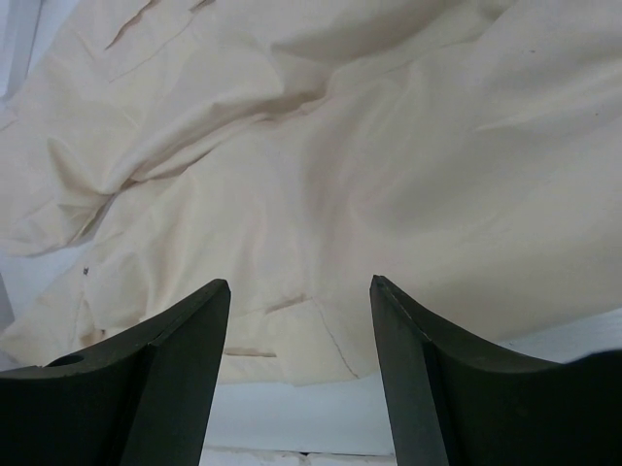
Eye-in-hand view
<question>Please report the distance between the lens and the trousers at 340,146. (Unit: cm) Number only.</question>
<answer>27.4</answer>
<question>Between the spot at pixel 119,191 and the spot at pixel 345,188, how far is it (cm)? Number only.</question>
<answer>27.6</answer>
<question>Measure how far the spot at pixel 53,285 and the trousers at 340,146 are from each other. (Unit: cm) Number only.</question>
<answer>48.6</answer>
